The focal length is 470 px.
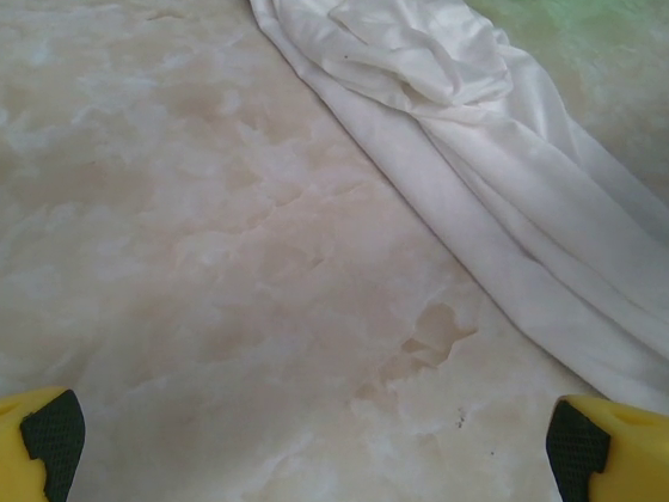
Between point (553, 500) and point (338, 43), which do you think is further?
point (338, 43)

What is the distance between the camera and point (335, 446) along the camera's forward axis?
22.2 centimetres

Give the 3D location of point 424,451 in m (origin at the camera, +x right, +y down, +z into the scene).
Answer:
(0.043, 0.096, 0.228)

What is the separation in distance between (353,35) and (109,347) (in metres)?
0.269

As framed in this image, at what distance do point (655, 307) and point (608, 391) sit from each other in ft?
0.217

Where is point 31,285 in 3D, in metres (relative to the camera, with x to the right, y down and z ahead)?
(-0.156, 0.018, 0.233)

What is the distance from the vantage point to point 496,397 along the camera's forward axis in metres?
0.248

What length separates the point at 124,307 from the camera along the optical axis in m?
0.236

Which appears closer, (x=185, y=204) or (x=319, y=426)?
(x=319, y=426)

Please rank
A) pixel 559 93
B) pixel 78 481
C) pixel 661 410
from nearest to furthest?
pixel 78 481, pixel 661 410, pixel 559 93

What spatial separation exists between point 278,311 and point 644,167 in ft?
0.978

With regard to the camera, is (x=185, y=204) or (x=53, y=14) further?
(x=53, y=14)

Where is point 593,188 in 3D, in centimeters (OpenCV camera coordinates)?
(16.7, -4.1, 30.9)

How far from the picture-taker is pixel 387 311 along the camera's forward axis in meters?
0.262

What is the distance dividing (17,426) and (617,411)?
4.03 inches

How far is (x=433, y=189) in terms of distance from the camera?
1.022ft

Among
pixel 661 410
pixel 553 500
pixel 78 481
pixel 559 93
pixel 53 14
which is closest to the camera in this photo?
pixel 78 481

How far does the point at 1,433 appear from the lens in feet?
0.231

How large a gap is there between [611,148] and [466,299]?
0.633 ft

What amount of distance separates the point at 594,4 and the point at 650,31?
5.8 cm

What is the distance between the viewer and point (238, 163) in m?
0.295

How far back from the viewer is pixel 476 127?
1.071 feet

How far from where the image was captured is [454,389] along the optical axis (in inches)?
9.68
